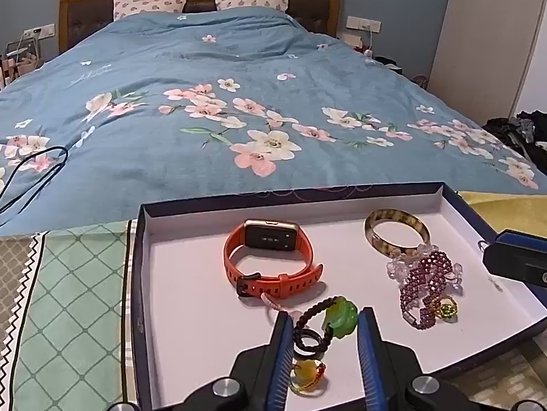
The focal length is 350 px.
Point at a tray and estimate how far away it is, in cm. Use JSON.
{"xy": [192, 324], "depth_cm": 20.9}
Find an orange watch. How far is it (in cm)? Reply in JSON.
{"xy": [258, 235], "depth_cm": 26.6}
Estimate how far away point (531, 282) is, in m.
0.154
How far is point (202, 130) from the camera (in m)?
0.529
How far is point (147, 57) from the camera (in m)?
0.921
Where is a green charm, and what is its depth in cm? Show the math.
Location: (340, 319)
Edge pixels: (333, 334), (350, 301)
Size in the image = √((350 - 333)² + (334 - 301)²) = 37 px
Actual size ≈ 1.4 cm
Distance from the camera = focal length × actual size / size in the image = 350 × 1.4 / 37 = 13.2 cm
